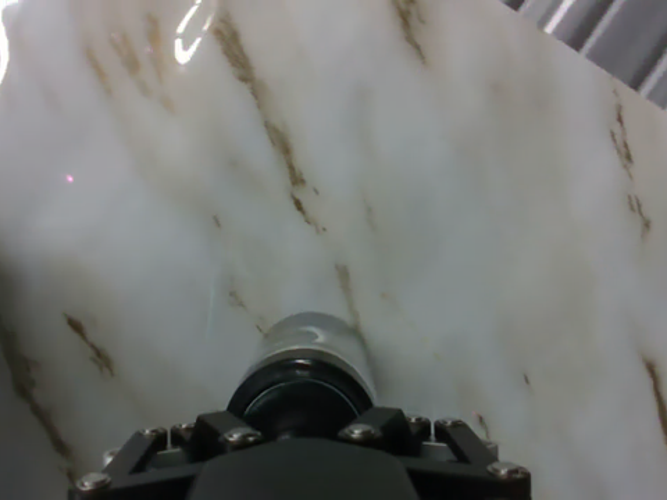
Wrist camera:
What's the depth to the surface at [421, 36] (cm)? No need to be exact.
34 centimeters.
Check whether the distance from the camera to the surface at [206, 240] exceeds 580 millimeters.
No.
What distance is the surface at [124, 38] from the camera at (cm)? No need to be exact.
34 centimeters.
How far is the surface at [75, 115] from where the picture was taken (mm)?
347 millimeters.
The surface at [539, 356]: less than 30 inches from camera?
Yes.
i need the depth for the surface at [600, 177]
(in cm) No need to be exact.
35 centimeters.
